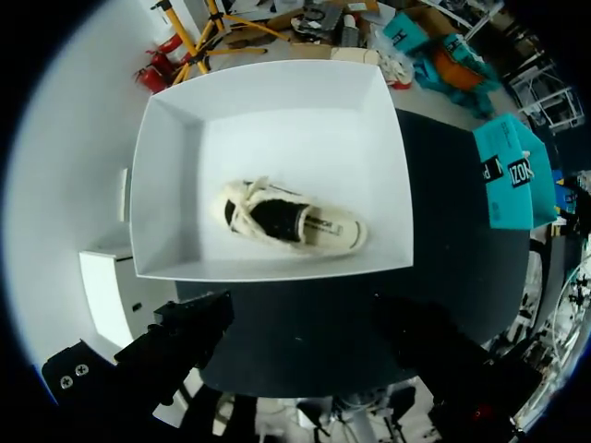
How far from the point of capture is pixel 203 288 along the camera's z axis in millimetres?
345

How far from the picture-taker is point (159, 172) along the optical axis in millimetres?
269

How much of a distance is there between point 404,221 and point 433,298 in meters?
0.28

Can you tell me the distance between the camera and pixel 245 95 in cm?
28.0

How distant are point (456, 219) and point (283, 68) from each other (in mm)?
463

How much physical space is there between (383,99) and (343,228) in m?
0.22

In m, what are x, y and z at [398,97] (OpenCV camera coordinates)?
(0.664, -0.887, 0.996)

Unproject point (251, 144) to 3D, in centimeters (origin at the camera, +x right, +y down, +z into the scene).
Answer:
(-9.5, -15.8, 34.2)

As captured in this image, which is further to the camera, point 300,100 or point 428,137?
point 428,137

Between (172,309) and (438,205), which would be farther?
(438,205)

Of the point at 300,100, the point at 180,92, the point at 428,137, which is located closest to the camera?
the point at 180,92

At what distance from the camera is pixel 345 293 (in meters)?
0.35

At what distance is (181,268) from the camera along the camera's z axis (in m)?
0.28

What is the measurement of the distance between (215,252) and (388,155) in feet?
1.11

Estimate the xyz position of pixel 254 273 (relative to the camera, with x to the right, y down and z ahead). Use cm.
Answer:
(-5.8, 5.8, 23.4)

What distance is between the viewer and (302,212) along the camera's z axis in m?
0.27

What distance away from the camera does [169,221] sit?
30.6 cm

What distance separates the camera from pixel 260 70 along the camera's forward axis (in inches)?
8.56

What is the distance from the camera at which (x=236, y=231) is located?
0.29m

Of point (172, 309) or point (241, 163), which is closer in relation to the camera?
point (172, 309)

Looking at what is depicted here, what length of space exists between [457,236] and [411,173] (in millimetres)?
192

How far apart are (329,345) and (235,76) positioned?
20.40 inches

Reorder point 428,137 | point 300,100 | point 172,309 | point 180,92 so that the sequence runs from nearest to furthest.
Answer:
point 172,309, point 180,92, point 300,100, point 428,137
